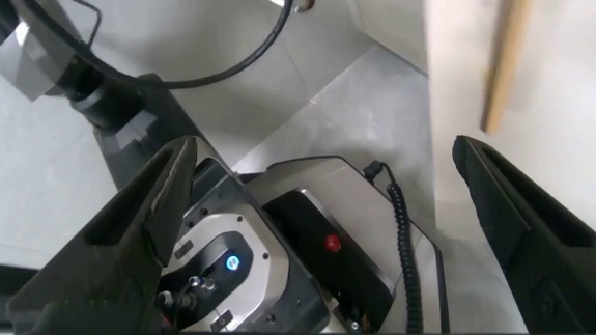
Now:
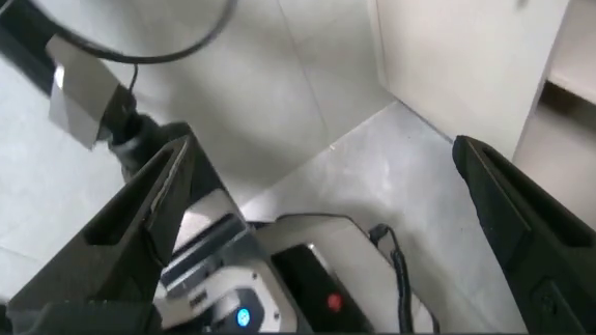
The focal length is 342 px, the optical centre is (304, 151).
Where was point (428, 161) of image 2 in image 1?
[413, 104]
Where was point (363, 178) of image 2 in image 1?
[348, 130]
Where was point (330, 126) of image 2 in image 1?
[308, 78]
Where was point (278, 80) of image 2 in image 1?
[244, 31]
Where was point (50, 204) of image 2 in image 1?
[20, 188]
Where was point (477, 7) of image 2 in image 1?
out of view
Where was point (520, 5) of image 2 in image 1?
out of view
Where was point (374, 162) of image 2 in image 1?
[358, 112]
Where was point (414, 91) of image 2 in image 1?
[390, 29]
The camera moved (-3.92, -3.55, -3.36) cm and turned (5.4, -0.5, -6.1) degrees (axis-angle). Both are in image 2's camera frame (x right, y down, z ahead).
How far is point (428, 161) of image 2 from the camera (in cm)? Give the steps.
Same point in image 1: (413, 104)
Lens distortion: small
Corrected for the turn = (413, 104) rotated by (-5.4, 0.5, 6.1) degrees = (418, 148)
Parallax in y = 148 - 161 = -13 px
Pixels from centre = 148 - 151 = -3 px
Depth = (focal length * move down - pixels from centre * move ahead) / parallax = (342 * (-3.55) - (-3) * (-3.36)) / (-13) = (-1214.1 - 10.08) / (-13) = -1224.18 / (-13) = 94.2 cm
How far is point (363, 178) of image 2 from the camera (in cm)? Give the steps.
Same point in image 1: (348, 130)
Lens distortion: small
Corrected for the turn = (348, 130) rotated by (-5.4, 0.5, 6.1) degrees = (351, 167)
Parallax in x = 351 - 363 = -12 px
Pixels from centre = 351 - 304 = 47 px
Depth = (focal length * move right - pixels from centre * move ahead) / parallax = (342 * (-3.92) - 47 * (-3.36)) / (-12) = (-1340.64 - (-157.92)) / (-12) = -1182.72 / (-12) = 98.6 cm
